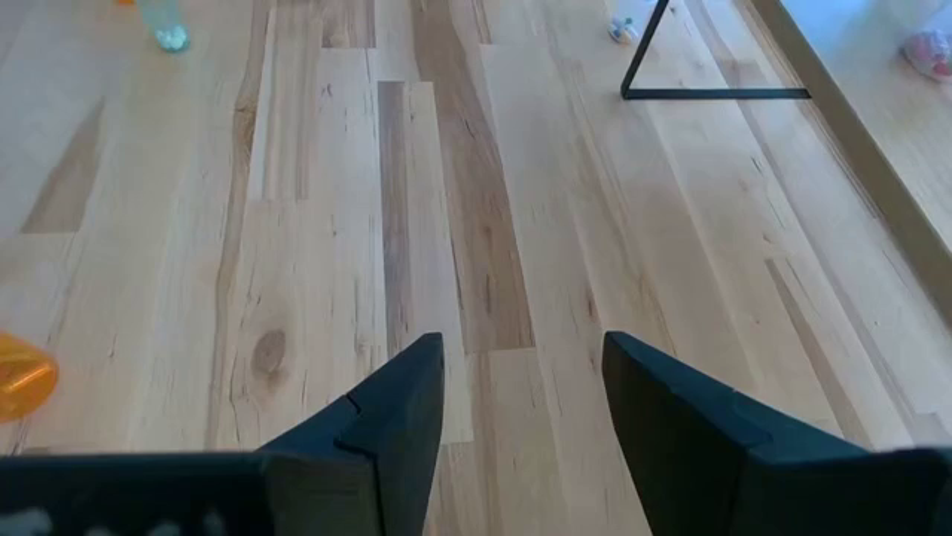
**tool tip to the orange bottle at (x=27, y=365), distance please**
27.2 cm

